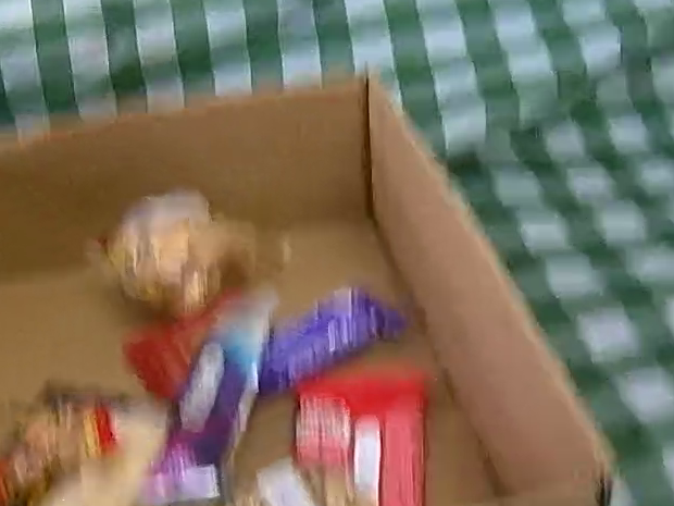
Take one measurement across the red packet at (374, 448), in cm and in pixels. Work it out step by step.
Physical size ≈ 5.9 cm
Edges: (294, 447), (424, 449)
Size in the image = sqrt((424 - 294)^2 + (449 - 447)^2) = 130 px
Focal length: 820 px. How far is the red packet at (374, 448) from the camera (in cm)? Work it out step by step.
Distance = focal length * physical size / size in the image = 820 * 5.9 / 130 = 37.2 cm
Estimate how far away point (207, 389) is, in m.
0.363
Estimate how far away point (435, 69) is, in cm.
64.9
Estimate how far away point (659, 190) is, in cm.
62.2
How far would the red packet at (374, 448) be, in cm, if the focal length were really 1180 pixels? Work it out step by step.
Distance = focal length * physical size / size in the image = 1180 * 5.9 / 130 = 53.6 cm
